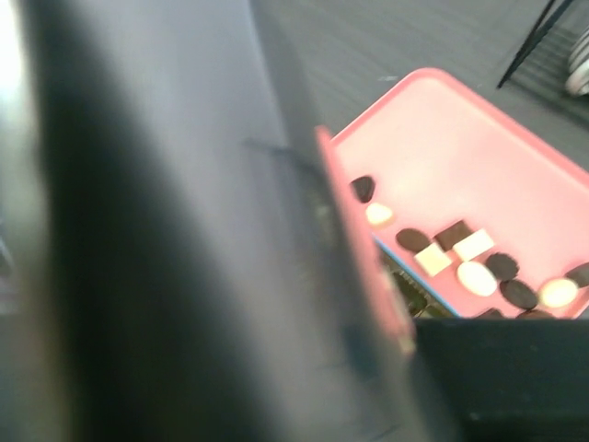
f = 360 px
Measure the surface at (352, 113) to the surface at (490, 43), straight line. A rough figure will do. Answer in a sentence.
Going straight from the surface at (352, 113) to the surface at (490, 43) covers 21 cm.

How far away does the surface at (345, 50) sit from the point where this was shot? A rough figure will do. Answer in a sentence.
Seen from the camera, the surface at (345, 50) lies at a depth of 49 cm.

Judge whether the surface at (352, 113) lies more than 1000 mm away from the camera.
no

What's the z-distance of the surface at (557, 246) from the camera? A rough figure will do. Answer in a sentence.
Looking through the camera, the surface at (557, 246) is about 37 cm away.

